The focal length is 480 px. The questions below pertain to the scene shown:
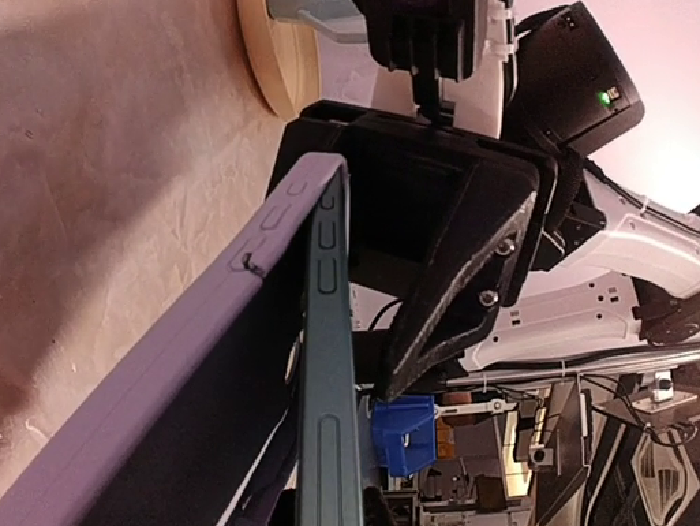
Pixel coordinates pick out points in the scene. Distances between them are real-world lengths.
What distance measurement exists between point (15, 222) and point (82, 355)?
0.05m

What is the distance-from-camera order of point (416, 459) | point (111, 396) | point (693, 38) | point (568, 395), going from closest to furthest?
point (111, 396), point (693, 38), point (568, 395), point (416, 459)

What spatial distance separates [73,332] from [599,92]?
0.23 meters

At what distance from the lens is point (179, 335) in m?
0.07

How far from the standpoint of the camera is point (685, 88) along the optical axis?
0.54 metres

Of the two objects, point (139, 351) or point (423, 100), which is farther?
point (423, 100)

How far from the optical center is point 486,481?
11.848 feet

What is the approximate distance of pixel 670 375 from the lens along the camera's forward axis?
0.78 metres

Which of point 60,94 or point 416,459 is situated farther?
point 416,459

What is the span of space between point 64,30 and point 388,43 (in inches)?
4.41

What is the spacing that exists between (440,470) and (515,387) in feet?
10.86

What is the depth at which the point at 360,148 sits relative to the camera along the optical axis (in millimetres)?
167

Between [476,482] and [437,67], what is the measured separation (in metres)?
4.08

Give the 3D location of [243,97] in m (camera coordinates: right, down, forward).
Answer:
(-0.074, -0.117, 0.323)

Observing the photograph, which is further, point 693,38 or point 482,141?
point 693,38

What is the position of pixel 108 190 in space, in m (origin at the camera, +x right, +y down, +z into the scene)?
(-0.090, -0.027, 0.164)

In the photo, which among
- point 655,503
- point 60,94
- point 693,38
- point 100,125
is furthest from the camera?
point 655,503

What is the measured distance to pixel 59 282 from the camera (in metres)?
0.13

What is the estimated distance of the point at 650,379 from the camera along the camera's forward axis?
790mm

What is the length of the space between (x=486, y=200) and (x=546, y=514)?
99.0 cm

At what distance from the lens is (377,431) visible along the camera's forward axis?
2.657 ft

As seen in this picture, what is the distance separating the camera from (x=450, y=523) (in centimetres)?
324.7

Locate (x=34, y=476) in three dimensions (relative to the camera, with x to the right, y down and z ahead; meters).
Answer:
(-0.039, 0.027, 0.047)
